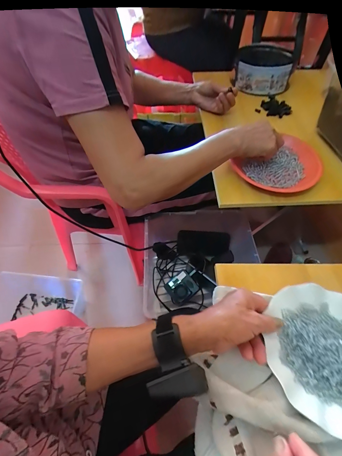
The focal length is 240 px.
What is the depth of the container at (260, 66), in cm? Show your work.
Edges: (234, 66), (293, 66)
Physical size: about 18.7 cm
Size in pixels = 293 - 234 = 59 px
Distance from the camera = focal length * physical size / size in pixels = 240 * 18.7 / 59 = 76.1 cm
